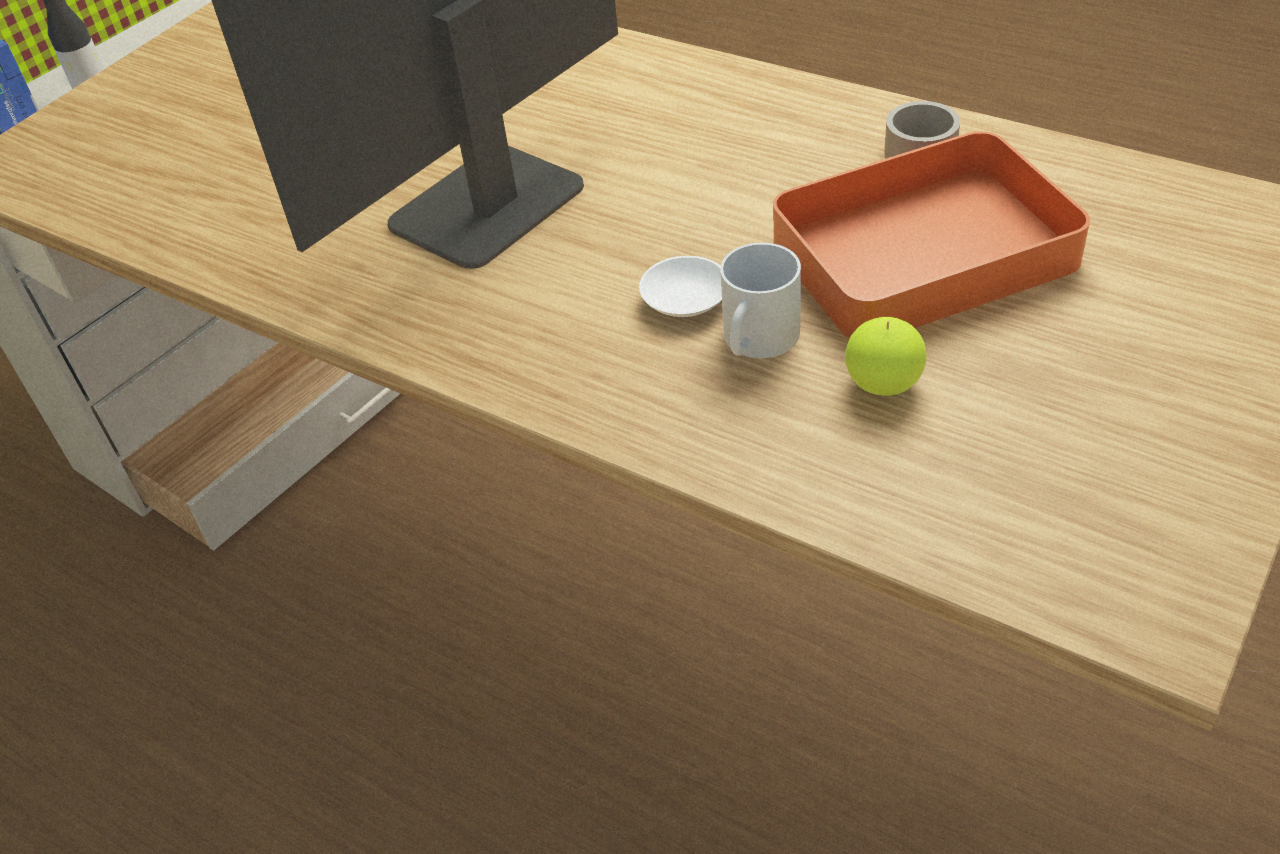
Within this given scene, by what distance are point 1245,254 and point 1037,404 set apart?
356 mm

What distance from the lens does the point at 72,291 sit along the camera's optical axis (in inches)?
79.38

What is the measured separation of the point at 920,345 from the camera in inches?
51.82

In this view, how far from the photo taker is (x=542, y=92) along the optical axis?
1837 millimetres

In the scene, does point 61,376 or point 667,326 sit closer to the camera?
point 667,326

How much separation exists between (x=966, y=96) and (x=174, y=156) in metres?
2.181

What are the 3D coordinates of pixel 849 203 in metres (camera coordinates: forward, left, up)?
(1.572, -0.256, 0.274)

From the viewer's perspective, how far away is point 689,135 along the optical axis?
68.07 inches

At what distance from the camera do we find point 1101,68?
3355 mm

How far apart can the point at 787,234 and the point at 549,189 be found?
0.341 meters

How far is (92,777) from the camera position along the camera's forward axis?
2122 millimetres

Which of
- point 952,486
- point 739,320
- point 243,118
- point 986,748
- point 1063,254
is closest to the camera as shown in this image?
point 952,486

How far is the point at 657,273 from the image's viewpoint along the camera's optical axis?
1.504 m

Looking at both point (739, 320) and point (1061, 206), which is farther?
point (1061, 206)

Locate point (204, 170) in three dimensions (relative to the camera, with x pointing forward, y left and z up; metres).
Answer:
(1.769, 0.600, 0.353)

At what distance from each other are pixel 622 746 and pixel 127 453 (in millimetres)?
1098

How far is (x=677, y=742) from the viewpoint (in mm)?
2077
